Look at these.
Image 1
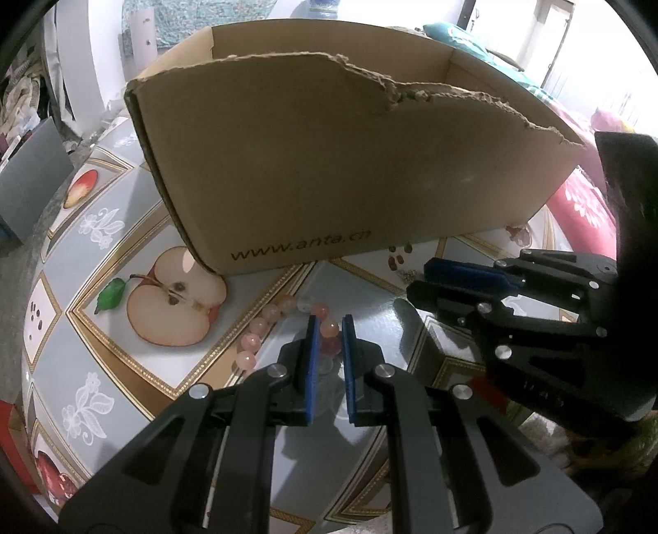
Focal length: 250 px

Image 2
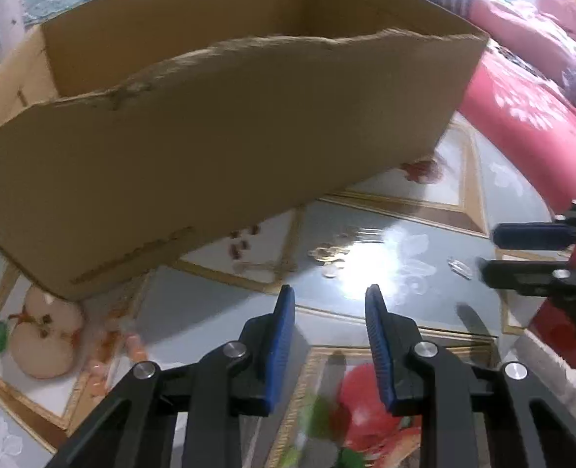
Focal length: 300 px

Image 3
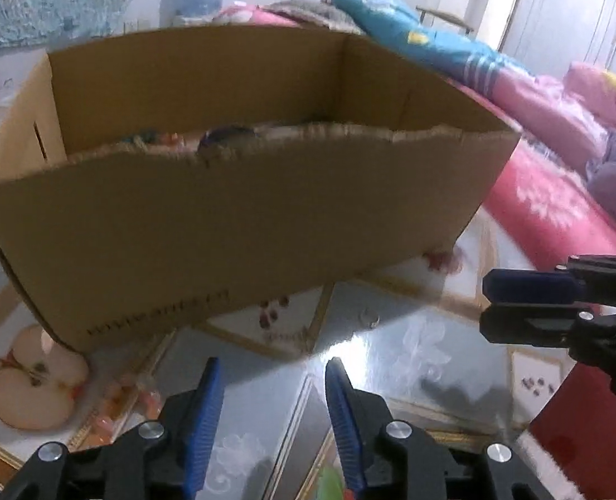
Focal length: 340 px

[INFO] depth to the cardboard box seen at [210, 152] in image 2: 11.9 centimetres
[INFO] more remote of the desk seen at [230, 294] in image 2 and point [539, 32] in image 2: Point [539, 32] in image 2
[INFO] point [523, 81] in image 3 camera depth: 57.9 centimetres
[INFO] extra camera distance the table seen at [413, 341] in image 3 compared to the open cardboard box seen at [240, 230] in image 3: 6.3 centimetres
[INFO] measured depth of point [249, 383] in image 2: 7.4 centimetres
